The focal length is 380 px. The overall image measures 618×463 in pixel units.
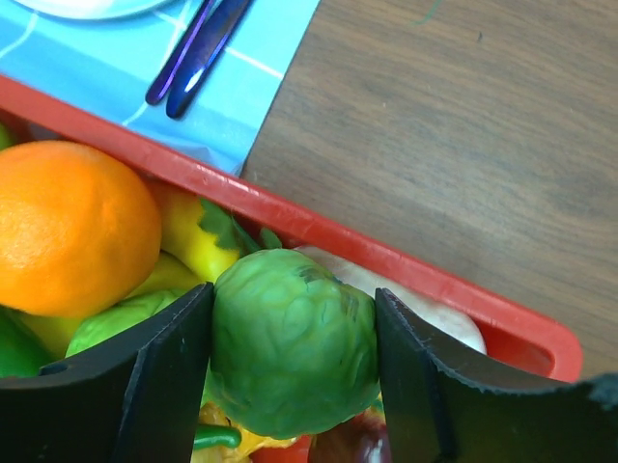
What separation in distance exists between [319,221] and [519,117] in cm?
15.6

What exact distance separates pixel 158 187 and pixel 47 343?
8.8 centimetres

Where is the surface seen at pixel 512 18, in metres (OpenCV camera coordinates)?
(0.118, -0.129, 0.223)

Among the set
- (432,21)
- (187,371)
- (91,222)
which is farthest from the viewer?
(432,21)

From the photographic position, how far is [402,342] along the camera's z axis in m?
0.10

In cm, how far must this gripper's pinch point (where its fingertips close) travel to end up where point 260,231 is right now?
7.4

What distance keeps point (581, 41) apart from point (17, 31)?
342 mm

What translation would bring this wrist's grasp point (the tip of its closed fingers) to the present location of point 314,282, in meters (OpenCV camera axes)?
(0.008, -0.008, -0.019)

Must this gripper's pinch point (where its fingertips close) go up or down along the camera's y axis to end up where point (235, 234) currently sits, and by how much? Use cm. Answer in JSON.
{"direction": "up", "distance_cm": 2.4}

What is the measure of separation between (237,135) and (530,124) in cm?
18.2

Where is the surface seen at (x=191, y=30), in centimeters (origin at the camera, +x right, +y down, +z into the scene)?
(-7.4, -12.3, 22.4)

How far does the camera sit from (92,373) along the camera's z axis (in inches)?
2.69

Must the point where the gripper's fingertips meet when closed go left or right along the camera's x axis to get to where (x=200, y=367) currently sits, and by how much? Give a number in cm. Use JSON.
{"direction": "left", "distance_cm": 2.9}

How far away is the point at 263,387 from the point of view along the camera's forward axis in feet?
0.39

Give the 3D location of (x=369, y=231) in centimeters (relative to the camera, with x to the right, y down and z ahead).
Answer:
(3.5, -0.2, 24.3)

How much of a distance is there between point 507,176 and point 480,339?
0.10 metres

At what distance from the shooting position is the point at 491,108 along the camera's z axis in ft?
0.76

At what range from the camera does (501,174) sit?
0.24 metres

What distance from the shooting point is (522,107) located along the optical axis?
230 mm

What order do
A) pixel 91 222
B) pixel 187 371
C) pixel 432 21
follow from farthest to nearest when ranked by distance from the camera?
1. pixel 432 21
2. pixel 91 222
3. pixel 187 371

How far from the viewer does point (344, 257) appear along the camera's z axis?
16.6 centimetres

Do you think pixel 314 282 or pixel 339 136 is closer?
pixel 314 282

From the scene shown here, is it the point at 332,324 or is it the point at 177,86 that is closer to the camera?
the point at 332,324

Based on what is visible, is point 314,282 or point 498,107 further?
point 498,107

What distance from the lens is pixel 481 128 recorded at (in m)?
0.23

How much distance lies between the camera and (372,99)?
0.23 metres
